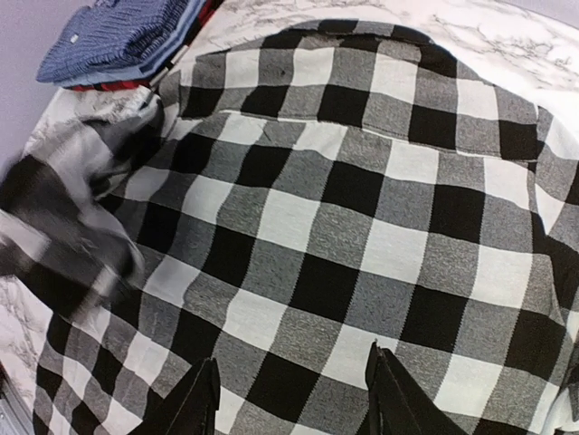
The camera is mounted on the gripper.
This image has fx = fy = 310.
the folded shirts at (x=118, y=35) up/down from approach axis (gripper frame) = 153 millimetres up
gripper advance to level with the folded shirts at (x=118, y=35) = 310 millimetres
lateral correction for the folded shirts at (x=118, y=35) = left
